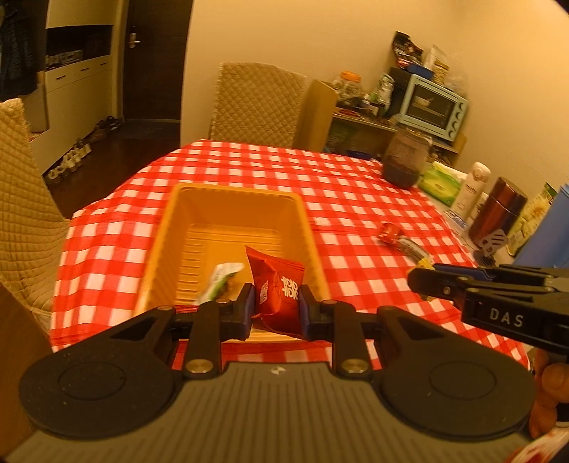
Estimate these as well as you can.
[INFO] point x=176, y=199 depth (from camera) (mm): 388
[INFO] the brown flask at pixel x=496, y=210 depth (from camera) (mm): 522
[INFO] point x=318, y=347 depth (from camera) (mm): 308
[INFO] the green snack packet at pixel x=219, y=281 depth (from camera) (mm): 332
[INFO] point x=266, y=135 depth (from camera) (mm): 1302
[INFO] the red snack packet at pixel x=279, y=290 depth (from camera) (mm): 135
